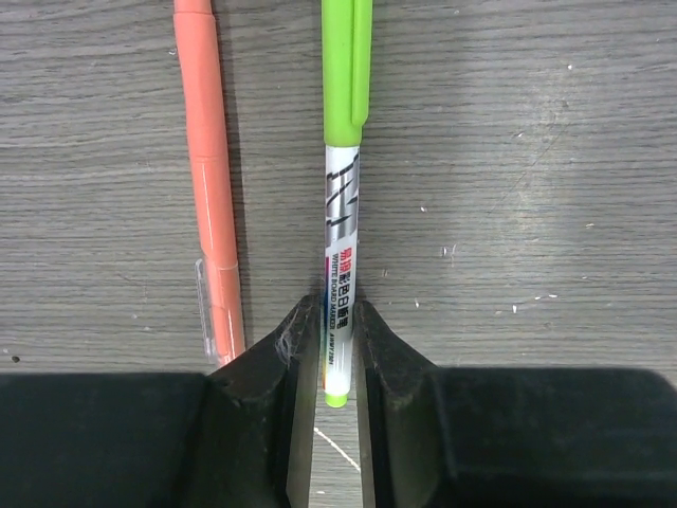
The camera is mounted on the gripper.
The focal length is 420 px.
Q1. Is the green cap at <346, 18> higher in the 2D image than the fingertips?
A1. yes

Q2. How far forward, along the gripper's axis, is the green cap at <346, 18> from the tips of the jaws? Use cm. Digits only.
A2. 3.0

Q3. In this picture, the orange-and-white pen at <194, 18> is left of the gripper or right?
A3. left

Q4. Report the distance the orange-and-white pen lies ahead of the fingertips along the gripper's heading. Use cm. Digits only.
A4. 3.3

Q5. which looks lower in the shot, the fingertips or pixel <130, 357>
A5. pixel <130, 357>

